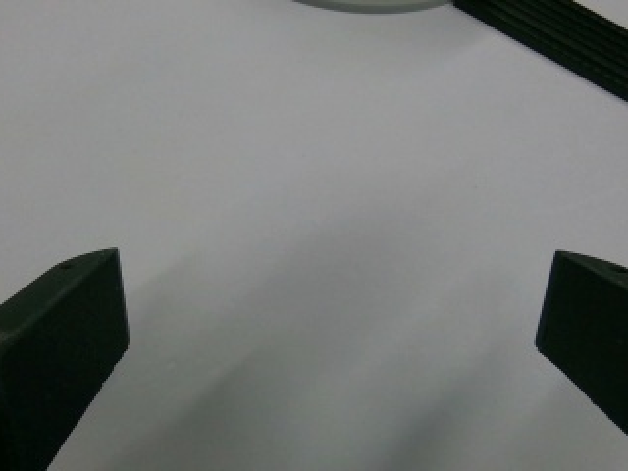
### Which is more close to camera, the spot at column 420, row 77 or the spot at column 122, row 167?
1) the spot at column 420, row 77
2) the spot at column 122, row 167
2

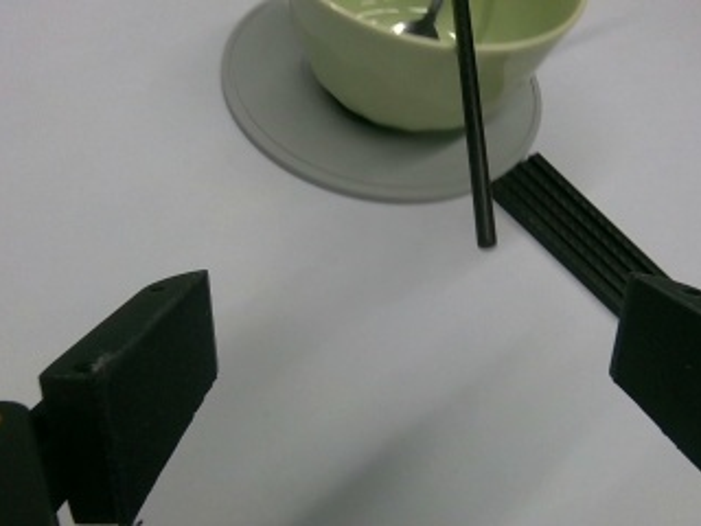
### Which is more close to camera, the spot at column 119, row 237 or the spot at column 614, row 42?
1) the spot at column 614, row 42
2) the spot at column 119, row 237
2

